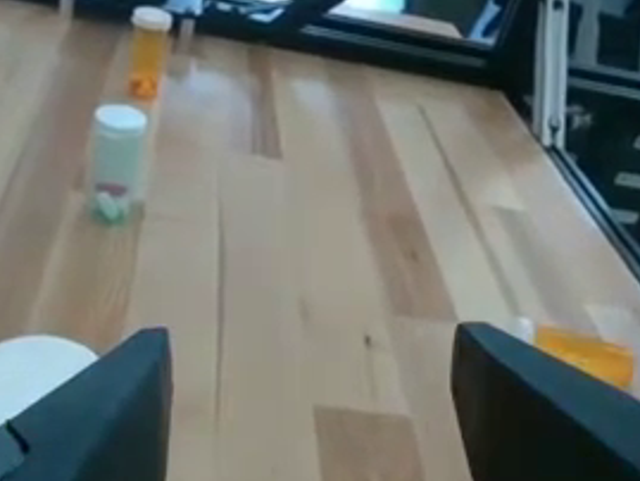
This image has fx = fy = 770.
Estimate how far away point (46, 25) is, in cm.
65.1
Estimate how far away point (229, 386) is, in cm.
34.9
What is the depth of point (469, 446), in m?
0.099
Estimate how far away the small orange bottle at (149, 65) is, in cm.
55.0
